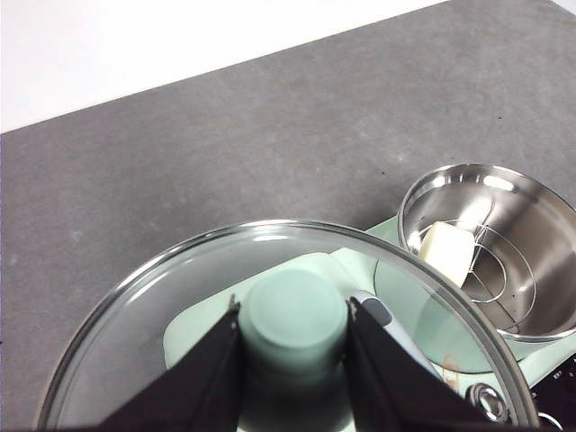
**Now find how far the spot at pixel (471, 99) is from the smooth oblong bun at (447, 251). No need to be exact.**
39 cm

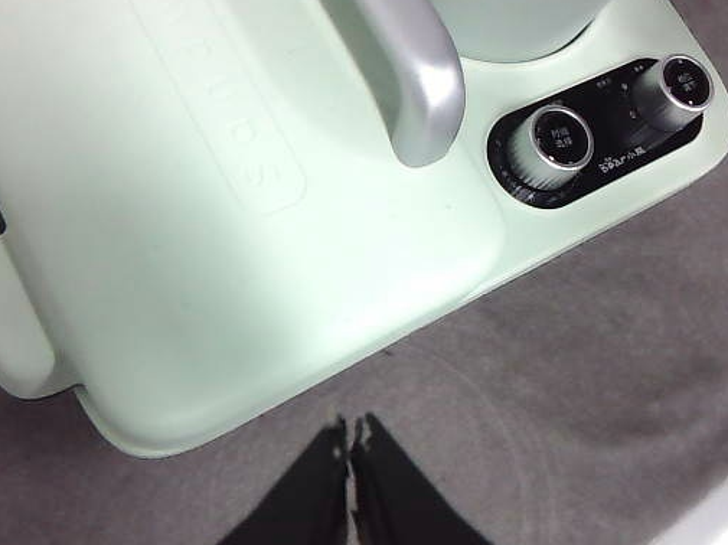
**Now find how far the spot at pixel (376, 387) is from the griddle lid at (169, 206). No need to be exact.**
14 cm

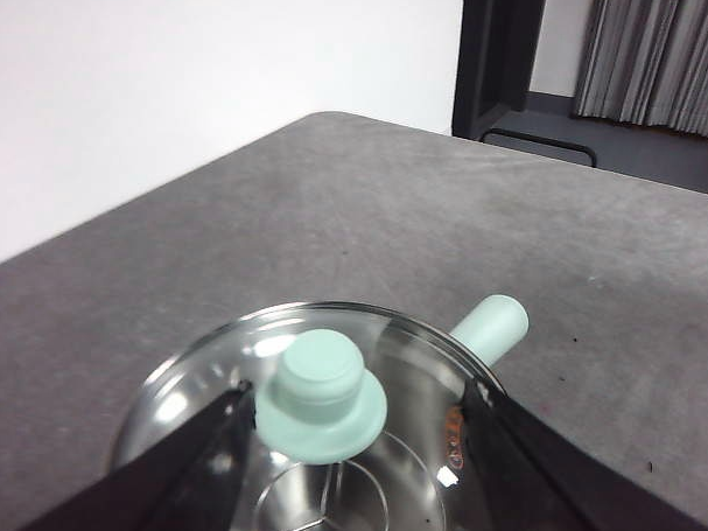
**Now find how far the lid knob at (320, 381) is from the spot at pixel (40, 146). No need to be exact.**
51 cm

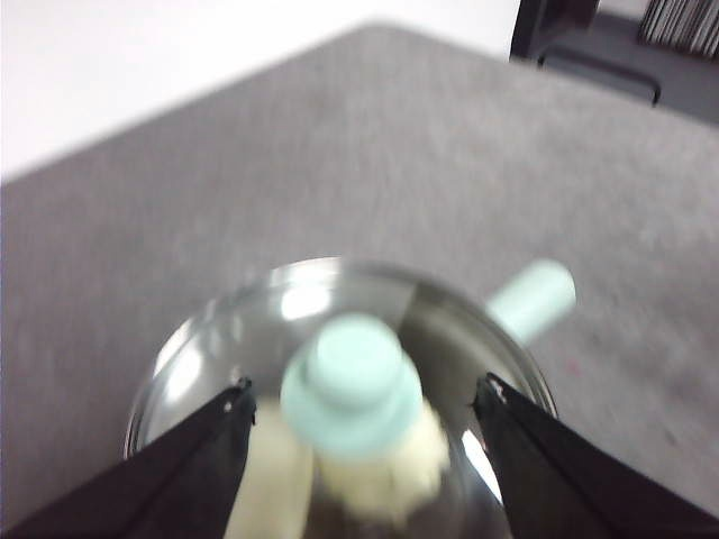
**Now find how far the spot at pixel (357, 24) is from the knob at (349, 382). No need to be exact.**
77 cm

